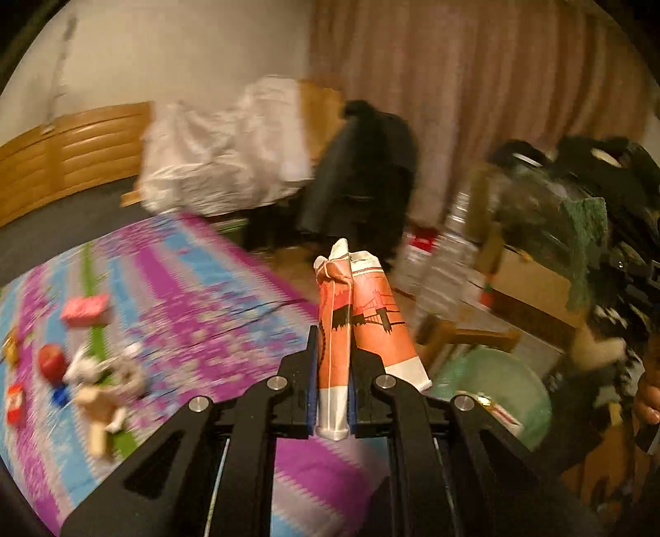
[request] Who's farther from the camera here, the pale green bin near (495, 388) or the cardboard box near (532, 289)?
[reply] the cardboard box
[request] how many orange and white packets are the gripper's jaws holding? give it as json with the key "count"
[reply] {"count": 1}
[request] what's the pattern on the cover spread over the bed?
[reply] colourful stripes with flowers
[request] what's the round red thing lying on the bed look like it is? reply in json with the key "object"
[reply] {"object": "apple"}
